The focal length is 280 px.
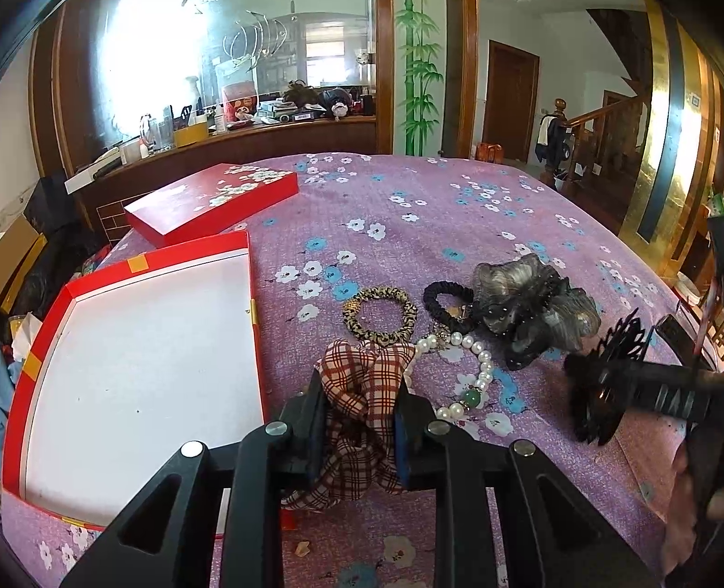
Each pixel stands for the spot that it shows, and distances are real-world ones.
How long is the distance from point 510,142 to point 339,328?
16.054ft

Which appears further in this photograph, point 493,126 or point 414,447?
point 493,126

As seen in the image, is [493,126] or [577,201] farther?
[493,126]

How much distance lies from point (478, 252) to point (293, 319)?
0.21 metres

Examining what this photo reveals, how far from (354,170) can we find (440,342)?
43.5 cm

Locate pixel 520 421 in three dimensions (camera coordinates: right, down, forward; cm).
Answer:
(10.1, 8.0, 14.6)

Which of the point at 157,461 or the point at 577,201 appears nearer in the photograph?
the point at 157,461

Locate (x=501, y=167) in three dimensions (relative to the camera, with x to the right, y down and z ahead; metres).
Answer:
(0.365, -0.334, 0.624)

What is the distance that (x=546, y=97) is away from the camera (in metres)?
3.08

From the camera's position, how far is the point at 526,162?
3795 millimetres

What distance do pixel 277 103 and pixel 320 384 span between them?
86.5 centimetres

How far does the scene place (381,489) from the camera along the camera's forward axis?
121 mm

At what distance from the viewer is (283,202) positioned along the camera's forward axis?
1.338 feet

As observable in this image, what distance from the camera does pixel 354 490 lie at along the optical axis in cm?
8.9

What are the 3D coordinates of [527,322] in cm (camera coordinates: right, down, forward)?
(10.6, 1.7, 15.8)

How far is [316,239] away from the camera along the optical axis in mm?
310

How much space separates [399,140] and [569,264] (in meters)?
0.77

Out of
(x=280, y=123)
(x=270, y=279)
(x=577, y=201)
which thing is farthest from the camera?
(x=577, y=201)

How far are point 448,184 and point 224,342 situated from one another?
45.7 cm

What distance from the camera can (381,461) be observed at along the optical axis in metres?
0.09

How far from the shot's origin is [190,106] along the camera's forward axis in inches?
24.53

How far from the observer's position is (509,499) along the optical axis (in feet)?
0.17

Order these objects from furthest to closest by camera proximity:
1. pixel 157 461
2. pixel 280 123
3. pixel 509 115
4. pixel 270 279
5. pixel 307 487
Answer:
pixel 509 115 → pixel 280 123 → pixel 270 279 → pixel 157 461 → pixel 307 487
